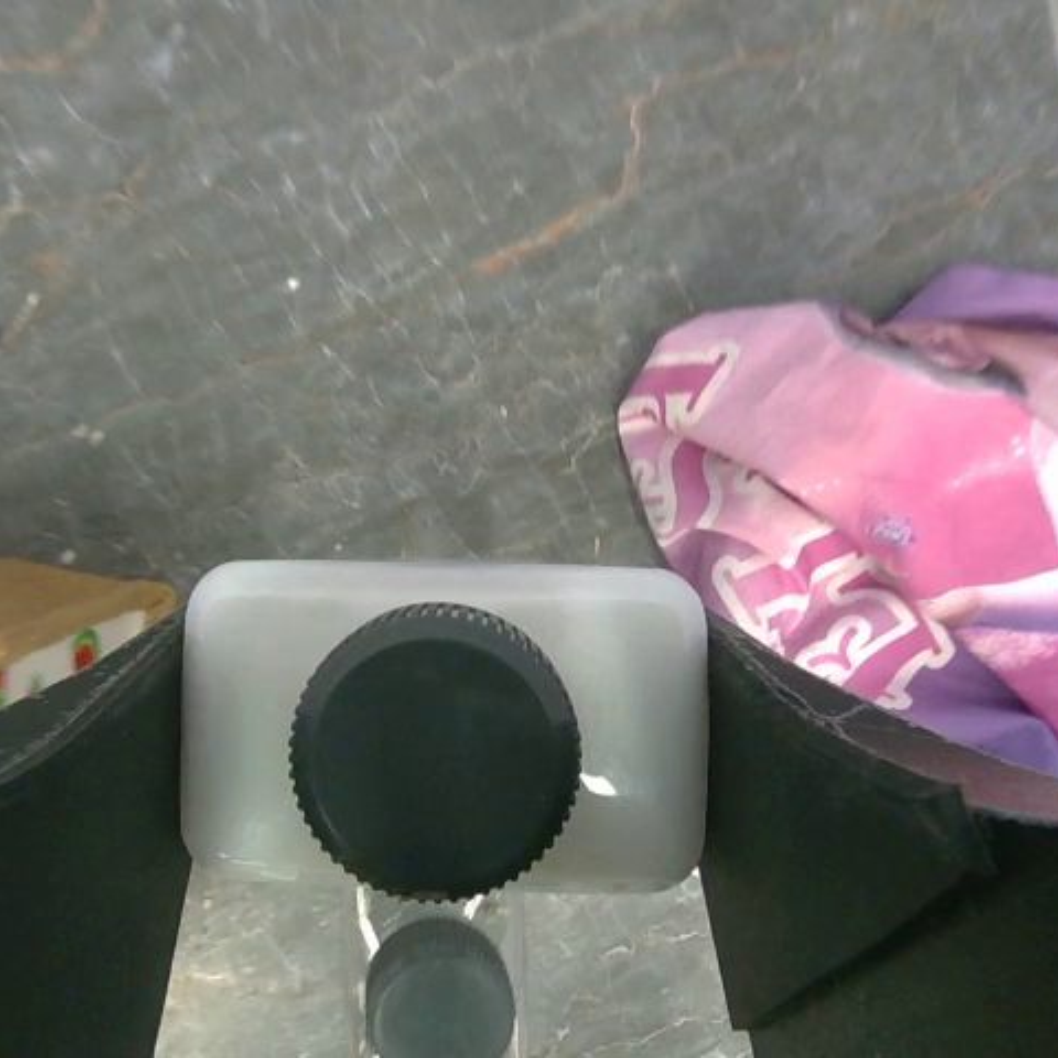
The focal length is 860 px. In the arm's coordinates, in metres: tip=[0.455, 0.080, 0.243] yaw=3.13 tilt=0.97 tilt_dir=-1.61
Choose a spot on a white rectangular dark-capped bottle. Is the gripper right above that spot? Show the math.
White rectangular dark-capped bottle: pixel (441, 737)
Spot straight below the gripper: (443, 628)
Gap right in the image ≈ -0.003 m
Gap up in the image ≈ -0.012 m
Image right, in the arm's axes = (cos(yaw), sin(yaw)) = (cos(3.13), sin(3.13)) = (-1.000, 0.012)
Image up, in the arm's axes = (-sin(yaw), cos(yaw)) = (-0.012, -1.000)
Move = gap right * image right + gap up * image up = -0.003 * (-1.000, 0.012) + (-0.012) * (-0.012, -1.000) = (0.003, 0.012) m
Target = tip + move = (0.455, 0.080) + (0.003, 0.012) = (0.458, 0.092) m
Distance to move = sqrt(0.003^2 + 0.012^2) = 0.012 m
Lined up (within 0.02 m)? 0.012 < 0.02, so yes
